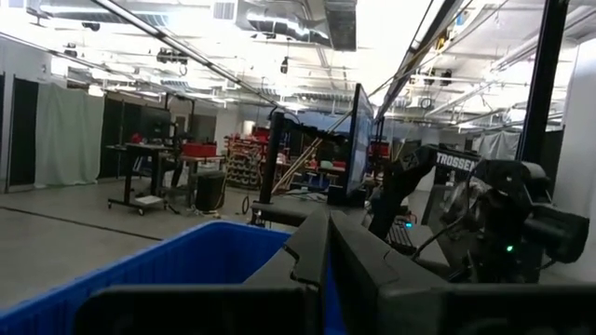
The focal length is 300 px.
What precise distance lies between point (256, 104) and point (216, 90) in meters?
0.854

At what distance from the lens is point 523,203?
481 mm

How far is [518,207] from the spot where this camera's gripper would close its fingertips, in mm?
520

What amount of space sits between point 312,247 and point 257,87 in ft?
20.673

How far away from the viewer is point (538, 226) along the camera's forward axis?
0.458 metres

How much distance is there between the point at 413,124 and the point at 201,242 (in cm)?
565.4

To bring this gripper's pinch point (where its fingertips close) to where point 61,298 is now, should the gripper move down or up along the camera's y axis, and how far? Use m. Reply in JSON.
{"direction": "down", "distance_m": 0.139}

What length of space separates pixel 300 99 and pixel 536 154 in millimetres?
5632

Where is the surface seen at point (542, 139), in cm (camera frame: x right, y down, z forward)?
(56.4, -7.4, 69.6)

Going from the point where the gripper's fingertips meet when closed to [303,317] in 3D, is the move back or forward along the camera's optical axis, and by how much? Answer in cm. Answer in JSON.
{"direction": "back", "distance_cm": 7.4}

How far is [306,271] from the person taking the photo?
0.062 m

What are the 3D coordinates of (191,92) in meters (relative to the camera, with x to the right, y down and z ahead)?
(-2.218, -1.586, 6.101)

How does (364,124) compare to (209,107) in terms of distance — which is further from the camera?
(209,107)

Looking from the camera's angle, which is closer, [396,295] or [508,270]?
[396,295]

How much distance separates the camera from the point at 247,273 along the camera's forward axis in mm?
736

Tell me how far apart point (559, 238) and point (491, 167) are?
147 millimetres

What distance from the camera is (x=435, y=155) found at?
645 mm

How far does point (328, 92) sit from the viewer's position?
19.672 feet

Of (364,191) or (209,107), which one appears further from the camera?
(209,107)

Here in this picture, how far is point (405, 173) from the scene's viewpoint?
70.1cm

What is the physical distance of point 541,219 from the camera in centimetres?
45.9

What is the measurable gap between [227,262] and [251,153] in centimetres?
522.9

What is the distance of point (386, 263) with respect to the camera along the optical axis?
0.216 feet

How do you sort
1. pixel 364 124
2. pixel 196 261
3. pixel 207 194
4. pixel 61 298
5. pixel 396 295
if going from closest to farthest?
1. pixel 396 295
2. pixel 61 298
3. pixel 196 261
4. pixel 364 124
5. pixel 207 194

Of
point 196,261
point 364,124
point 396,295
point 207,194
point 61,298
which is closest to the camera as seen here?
point 396,295

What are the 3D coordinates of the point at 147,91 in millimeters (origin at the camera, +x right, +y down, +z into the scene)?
(-3077, -1590, 6026)

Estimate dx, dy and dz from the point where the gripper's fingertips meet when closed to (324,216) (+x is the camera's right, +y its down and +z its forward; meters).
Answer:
(-0.002, -0.004, -0.012)
